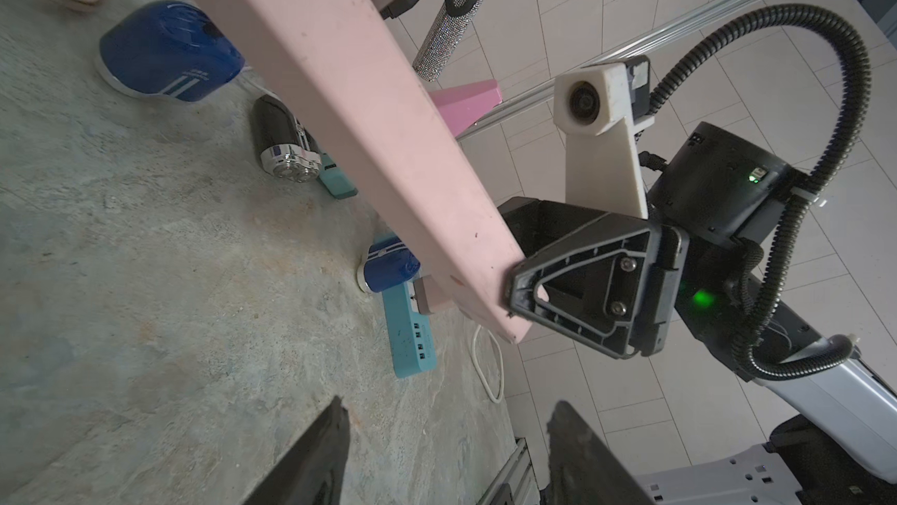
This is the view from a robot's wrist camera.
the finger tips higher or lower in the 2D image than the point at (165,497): higher
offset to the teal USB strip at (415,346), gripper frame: 3.9 cm left, then 20.7 cm down, then 22.0 cm forward
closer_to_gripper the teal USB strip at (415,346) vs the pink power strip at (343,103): the pink power strip
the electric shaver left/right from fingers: 14.0 cm left
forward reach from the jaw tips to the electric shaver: 22.6 cm
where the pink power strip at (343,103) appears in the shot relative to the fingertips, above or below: above
